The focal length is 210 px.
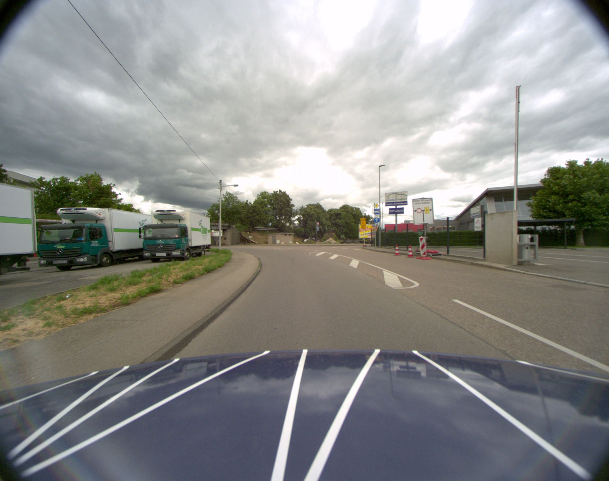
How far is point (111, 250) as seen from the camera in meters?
13.0

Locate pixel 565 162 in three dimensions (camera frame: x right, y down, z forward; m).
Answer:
(26.26, -8.11, 21.58)

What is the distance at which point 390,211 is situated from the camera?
41.5 metres

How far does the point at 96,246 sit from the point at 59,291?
20.8 ft

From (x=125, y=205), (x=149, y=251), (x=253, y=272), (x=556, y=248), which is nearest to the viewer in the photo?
(x=253, y=272)

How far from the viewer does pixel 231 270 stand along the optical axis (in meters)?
11.1

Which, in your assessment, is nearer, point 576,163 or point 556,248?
point 556,248

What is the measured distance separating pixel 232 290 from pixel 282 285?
70.9 inches

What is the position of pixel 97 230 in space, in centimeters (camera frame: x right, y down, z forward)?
(-1157, -67, 1191)

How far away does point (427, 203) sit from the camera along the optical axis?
1310 cm

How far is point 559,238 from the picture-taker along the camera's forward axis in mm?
22680

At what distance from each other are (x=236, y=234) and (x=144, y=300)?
5622 cm

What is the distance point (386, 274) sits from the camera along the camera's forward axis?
9.30 m

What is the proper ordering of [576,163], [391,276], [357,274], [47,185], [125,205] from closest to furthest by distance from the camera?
1. [391,276]
2. [357,274]
3. [576,163]
4. [47,185]
5. [125,205]

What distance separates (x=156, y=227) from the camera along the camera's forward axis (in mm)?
13761

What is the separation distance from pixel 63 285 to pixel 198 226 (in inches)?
383

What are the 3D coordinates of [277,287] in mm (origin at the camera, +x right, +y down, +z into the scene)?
(-978, 1543, 7443)

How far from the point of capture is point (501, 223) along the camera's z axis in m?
8.46

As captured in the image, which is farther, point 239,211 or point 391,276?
point 239,211

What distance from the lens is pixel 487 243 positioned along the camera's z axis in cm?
914

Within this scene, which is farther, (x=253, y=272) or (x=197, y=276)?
(x=253, y=272)

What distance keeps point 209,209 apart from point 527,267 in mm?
67550

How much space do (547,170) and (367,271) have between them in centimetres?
2730
